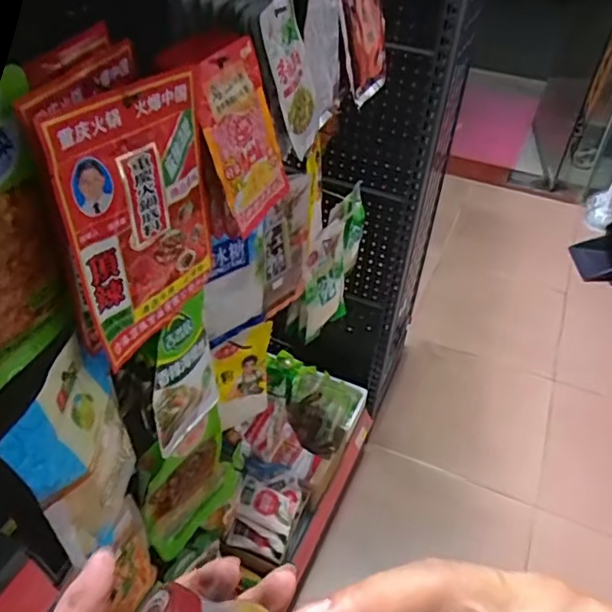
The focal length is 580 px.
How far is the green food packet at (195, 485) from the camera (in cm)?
76.9
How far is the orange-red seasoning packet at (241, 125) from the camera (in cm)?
55.8
